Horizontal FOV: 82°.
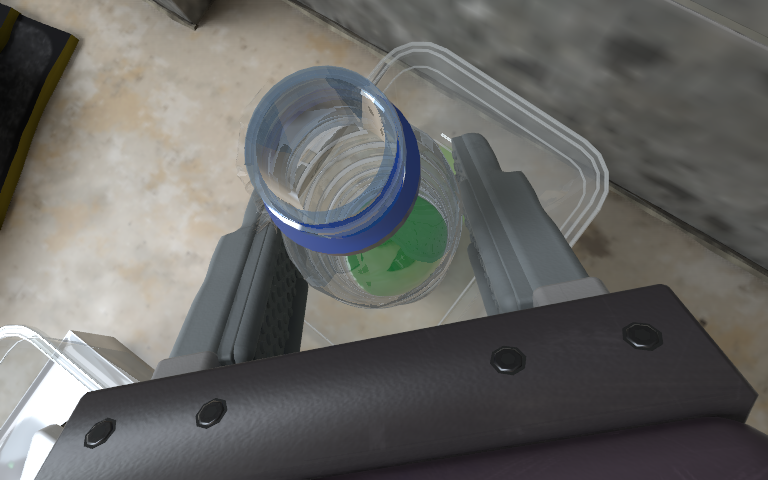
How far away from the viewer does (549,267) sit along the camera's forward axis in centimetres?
8.5

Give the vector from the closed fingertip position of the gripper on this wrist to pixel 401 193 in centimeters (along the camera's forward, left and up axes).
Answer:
(-7.2, -0.6, -0.8)

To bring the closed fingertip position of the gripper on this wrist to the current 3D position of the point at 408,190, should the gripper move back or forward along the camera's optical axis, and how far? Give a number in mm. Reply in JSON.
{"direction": "back", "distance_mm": 72}

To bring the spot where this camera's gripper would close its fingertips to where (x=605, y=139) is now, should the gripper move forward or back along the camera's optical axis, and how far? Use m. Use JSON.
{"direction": "forward", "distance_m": 0.051}

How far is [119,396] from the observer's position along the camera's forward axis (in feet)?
0.234

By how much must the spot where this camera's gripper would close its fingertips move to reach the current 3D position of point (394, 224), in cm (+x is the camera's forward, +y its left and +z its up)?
(-7.3, -0.5, -1.4)

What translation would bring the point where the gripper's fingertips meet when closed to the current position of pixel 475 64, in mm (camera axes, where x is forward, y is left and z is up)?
(60, -47, 68)

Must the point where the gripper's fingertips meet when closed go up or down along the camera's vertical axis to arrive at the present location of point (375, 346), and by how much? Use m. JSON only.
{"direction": "down", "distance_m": 0.033}

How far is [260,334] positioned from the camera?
103 millimetres

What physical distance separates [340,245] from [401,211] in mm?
13

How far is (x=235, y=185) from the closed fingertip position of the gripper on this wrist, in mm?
142

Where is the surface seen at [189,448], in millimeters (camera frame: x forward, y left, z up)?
(61, 27, -29)

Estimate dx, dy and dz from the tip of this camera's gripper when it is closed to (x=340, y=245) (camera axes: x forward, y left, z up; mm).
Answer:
(-72, 5, -17)

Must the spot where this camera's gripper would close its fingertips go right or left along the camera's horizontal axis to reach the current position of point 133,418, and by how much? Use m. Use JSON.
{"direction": "left", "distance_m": 0.035}

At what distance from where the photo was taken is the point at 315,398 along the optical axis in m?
0.063

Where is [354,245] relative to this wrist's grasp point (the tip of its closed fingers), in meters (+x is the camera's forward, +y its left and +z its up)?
(-0.072, 0.002, -0.017)

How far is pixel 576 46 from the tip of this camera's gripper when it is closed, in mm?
91

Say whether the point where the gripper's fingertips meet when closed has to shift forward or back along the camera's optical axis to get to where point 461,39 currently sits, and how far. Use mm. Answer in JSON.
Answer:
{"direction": "forward", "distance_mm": 48}

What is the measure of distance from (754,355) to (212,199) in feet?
0.994
